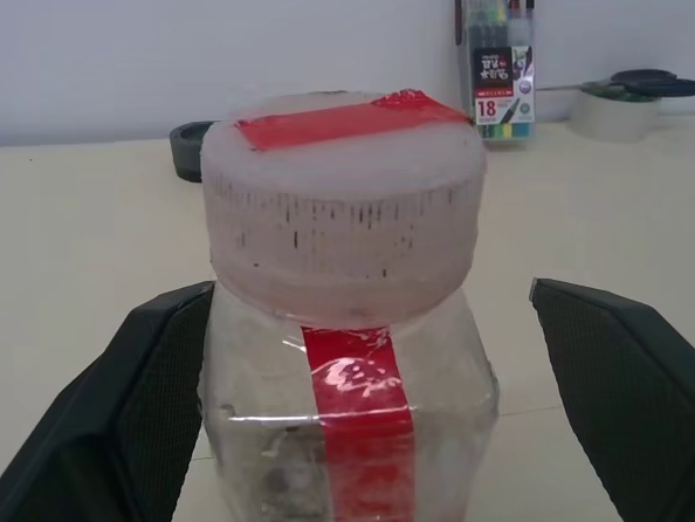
The camera's distance to pixel (591,75) comes out to 57.8 cm.
When pixel (659,73) and pixel (645,378) are compared by camera distance, the farther is pixel (659,73).
Of the pair pixel (373,231) and pixel (421,45), the one farther out is pixel (421,45).
Depth comparison of pixel (525,27) and pixel (173,377): the farther is pixel (525,27).
The actual distance between pixel (421,45) and pixel (173,377) is close to 53.1 cm.
Measured in 3D, the distance from pixel (645,378) to pixel (591,75) is 62.7 cm.
The direct distance between pixel (525,27) and pixel (659,73) works out to 20.1 cm.
